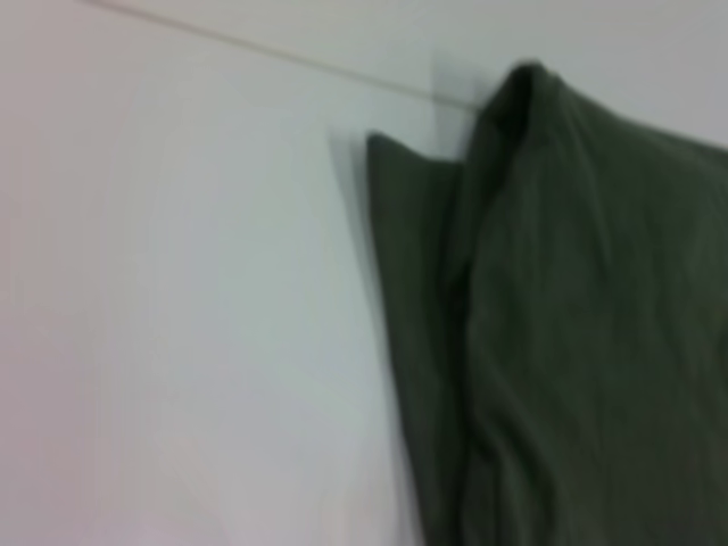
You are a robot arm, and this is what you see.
Question: Does the spot at pixel column 456, row 112 lie farther from the camera than the shirt at column 569, row 342?
Answer: yes

Question: How far does the spot at pixel column 532, row 164 sit from the shirt at column 569, row 342 in mm? Reply in plain English.
Answer: The estimated distance from the spot at pixel column 532, row 164 to the shirt at column 569, row 342 is 79 mm.

Question: Order the spot at pixel column 397, row 494 and the spot at pixel column 575, row 61 by distance to the camera: which is closest? Reply in plain English.
Answer: Of the spot at pixel column 575, row 61 and the spot at pixel column 397, row 494, the one nearer the lens is the spot at pixel column 397, row 494.

Question: Q: distance between the spot at pixel column 456, row 112 and the spot at pixel column 397, row 494 in mm? Reply in plain English.
Answer: The segment joining the spot at pixel column 456, row 112 and the spot at pixel column 397, row 494 has a length of 192 mm.

Question: Does the gap between the lens and the spot at pixel column 171, row 214 exceed 600 mm?
Answer: no

